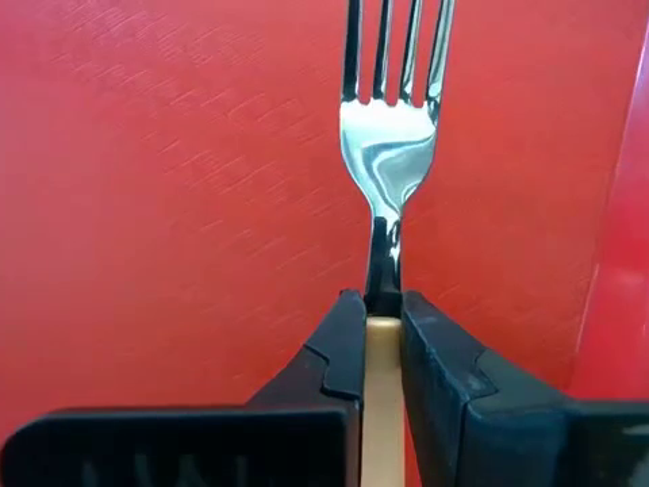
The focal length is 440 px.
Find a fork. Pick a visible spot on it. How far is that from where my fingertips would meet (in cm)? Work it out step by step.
Where the fingertips would meet: at (393, 319), depth ≈ 10.9 cm
Fork: at (386, 133), depth ≈ 11.4 cm
Ahead = object depth − fingertip depth = 11.4 − 10.9 = 0.5 cm
Right of the fingertips ≈ -0.1 cm
Down from the fingertips ≈ -4.7 cm
Total distance = √(ahead² + right² + down²) = √(0.5² + (-0.1)² + (-4.7)²) = 4.7 cm
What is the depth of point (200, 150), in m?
0.170
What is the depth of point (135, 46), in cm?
17.9
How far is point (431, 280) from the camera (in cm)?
15.8
